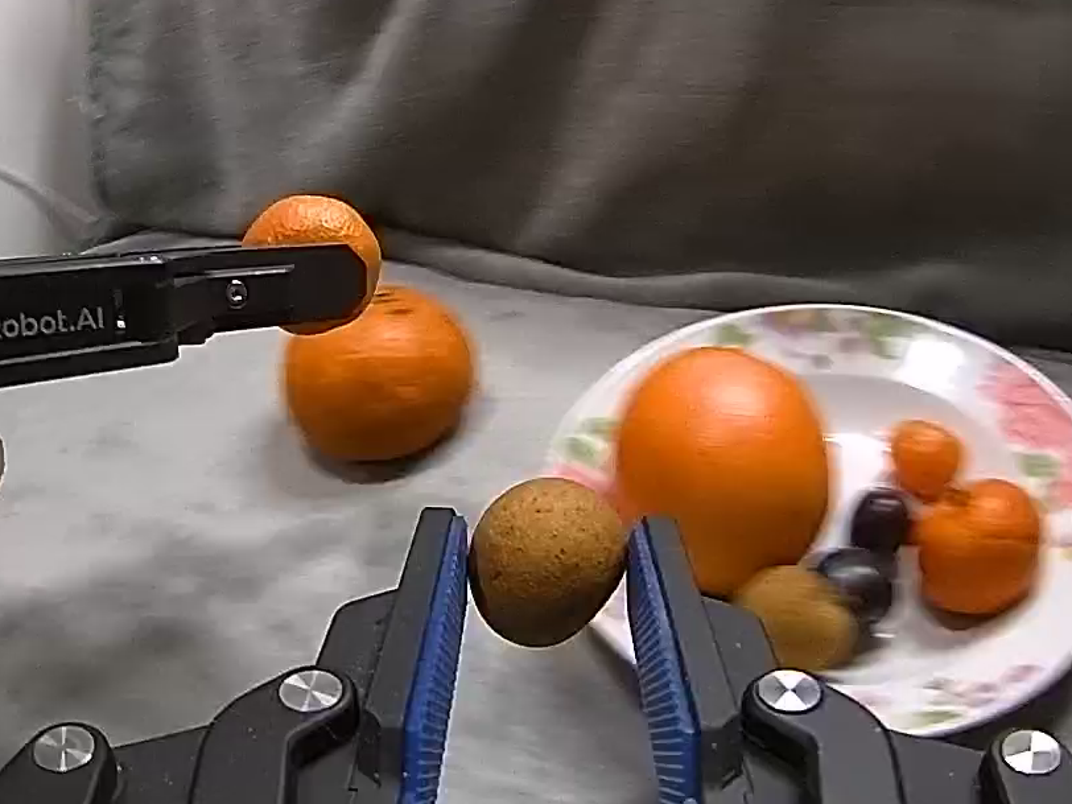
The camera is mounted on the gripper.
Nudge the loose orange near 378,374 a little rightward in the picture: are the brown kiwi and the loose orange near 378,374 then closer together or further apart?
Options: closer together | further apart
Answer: closer together
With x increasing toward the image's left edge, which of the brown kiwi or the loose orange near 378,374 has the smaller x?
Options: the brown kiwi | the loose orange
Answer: the brown kiwi
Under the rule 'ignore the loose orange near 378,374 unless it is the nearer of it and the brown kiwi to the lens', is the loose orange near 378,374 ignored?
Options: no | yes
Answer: yes
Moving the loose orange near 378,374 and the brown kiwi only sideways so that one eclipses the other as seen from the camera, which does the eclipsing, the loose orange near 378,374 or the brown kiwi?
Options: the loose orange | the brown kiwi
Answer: the brown kiwi
